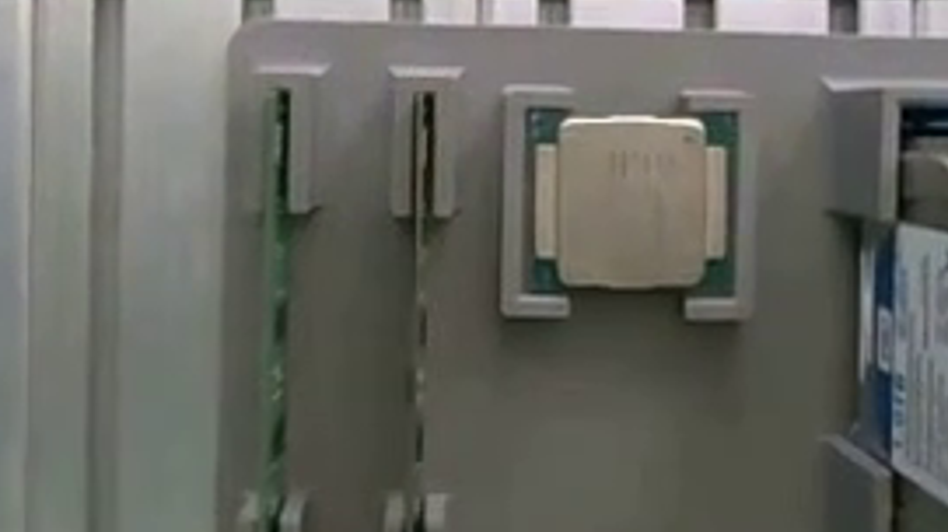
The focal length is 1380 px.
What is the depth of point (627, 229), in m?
0.351
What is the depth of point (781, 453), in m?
0.365
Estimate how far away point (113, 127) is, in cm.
37.2
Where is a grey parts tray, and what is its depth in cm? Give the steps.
Pixel: (547, 309)
Edge pixels: (225, 394), (847, 411)
Size in pixels = sqrt((847 - 225)^2 + (411 - 394)^2) = 622 px
Actual size ≈ 16.5 cm
Depth = focal length * actual size / size in pixels = 1380 * 16.5 / 622 = 36.6 cm
